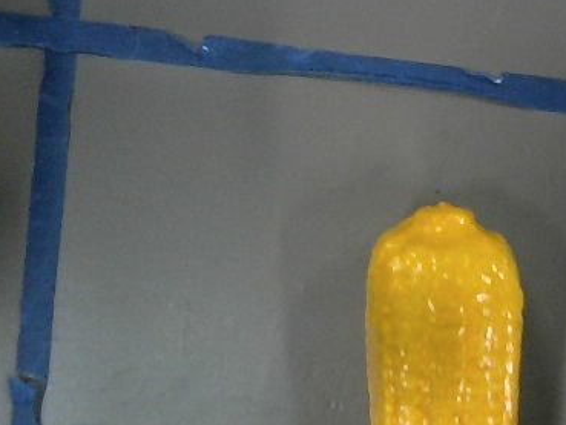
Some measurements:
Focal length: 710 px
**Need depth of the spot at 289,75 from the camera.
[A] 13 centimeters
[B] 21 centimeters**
B

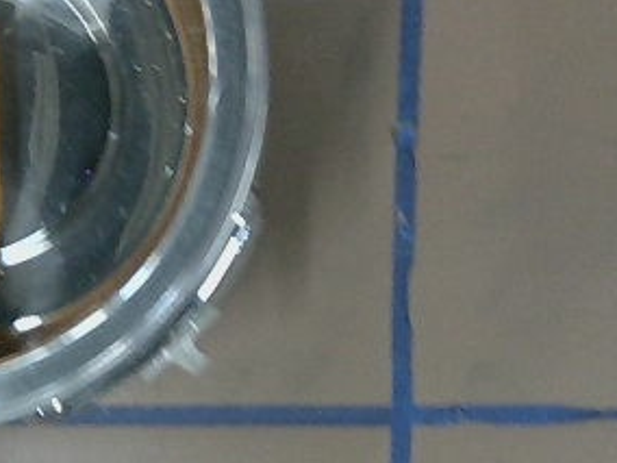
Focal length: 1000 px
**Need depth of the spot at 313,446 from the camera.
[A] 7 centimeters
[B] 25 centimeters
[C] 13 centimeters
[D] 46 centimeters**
D

